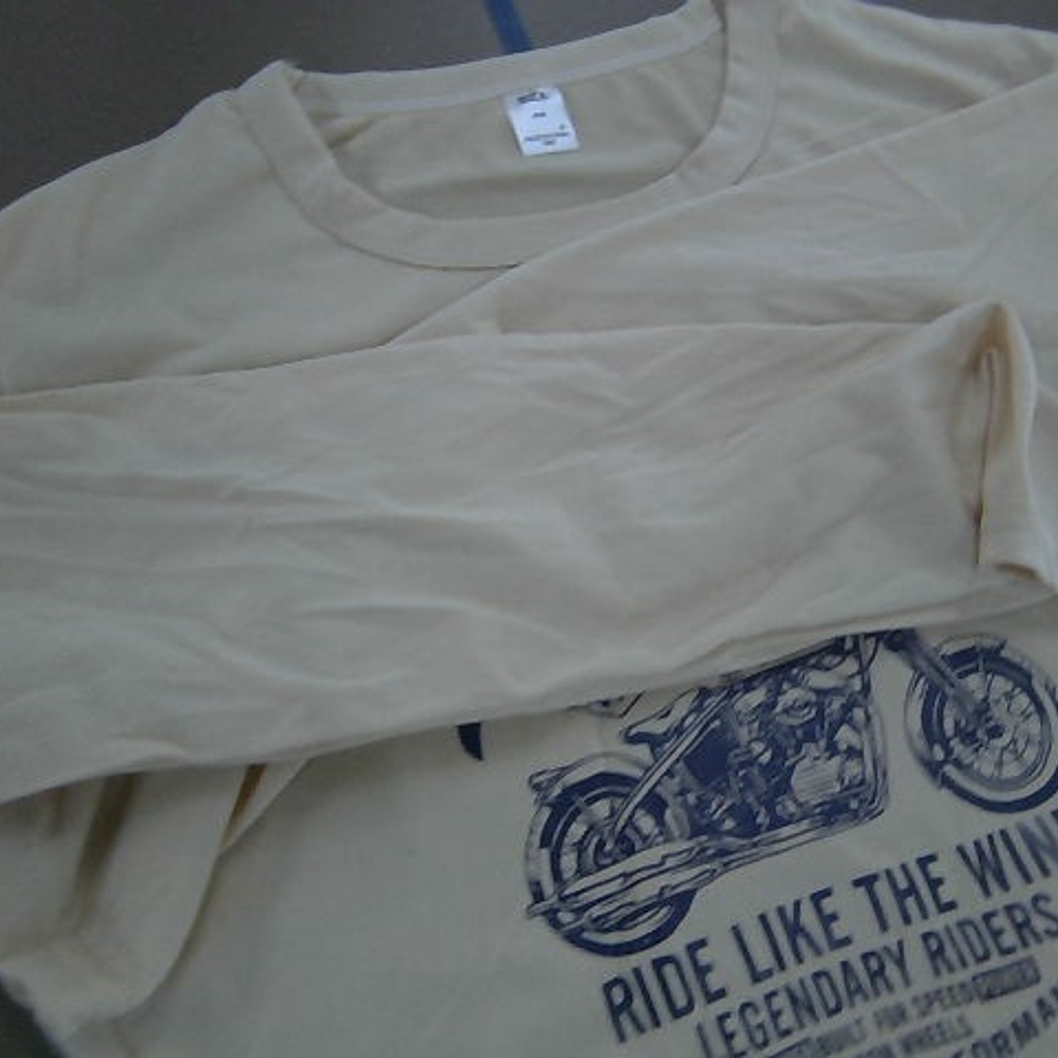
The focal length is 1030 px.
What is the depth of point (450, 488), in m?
0.315
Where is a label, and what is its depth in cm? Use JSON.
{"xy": [536, 111], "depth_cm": 35.4}
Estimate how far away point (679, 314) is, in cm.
34.0
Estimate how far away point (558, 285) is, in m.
0.337
